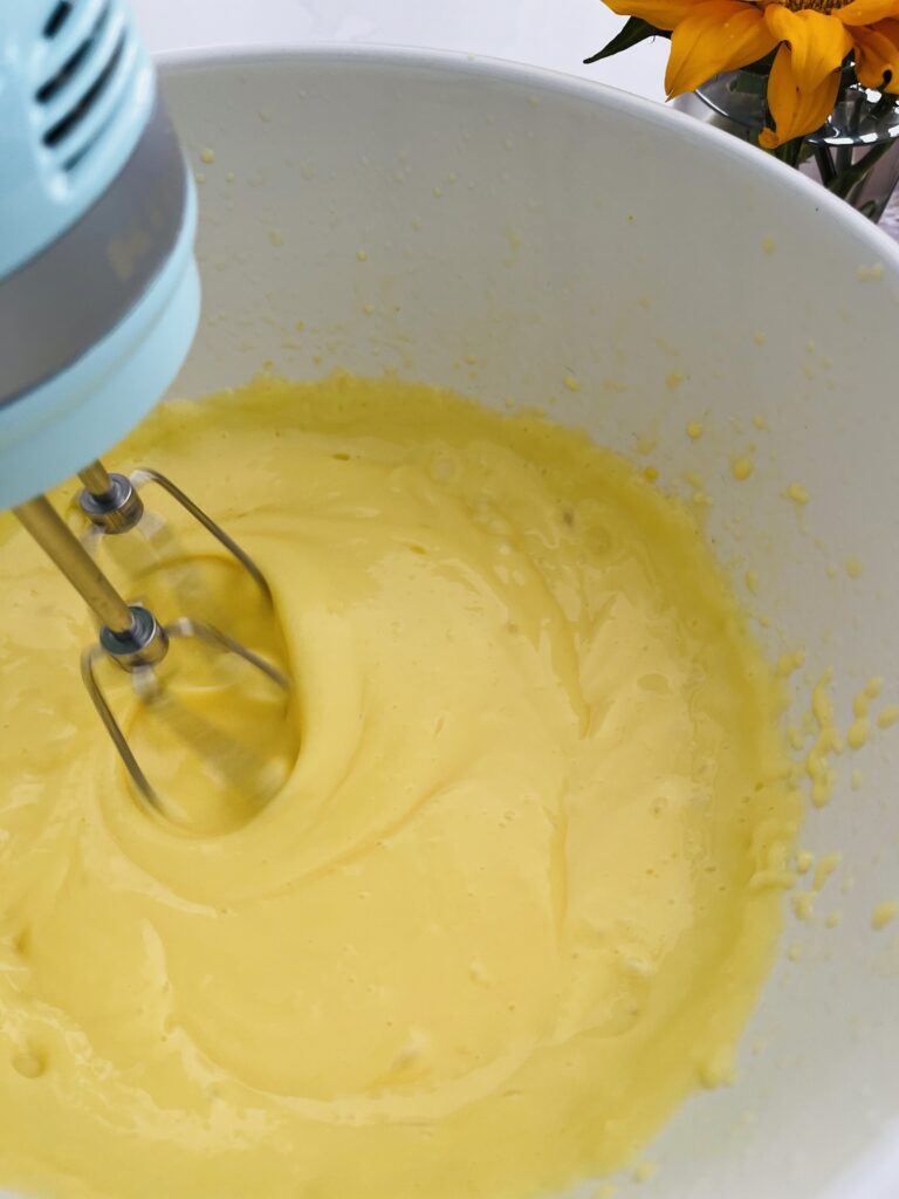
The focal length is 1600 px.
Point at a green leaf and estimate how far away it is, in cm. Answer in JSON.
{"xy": [629, 39], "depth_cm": 64.3}
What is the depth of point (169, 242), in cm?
44.2
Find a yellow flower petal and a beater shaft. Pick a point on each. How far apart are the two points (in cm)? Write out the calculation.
Yellow flower petal: pixel (796, 102), depth ≈ 60.0 cm
Beater shaft: pixel (75, 563), depth ≈ 53.0 cm
Offset across the image ≈ 30.9 cm
Depth offset = 60.0 − 53.0 = 7.0 cm
Distance = √(offset across the image² + depth offset²) = √(30.9² + 7.0²) = 31.7 cm
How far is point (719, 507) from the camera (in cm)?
70.2
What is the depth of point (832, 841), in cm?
59.8
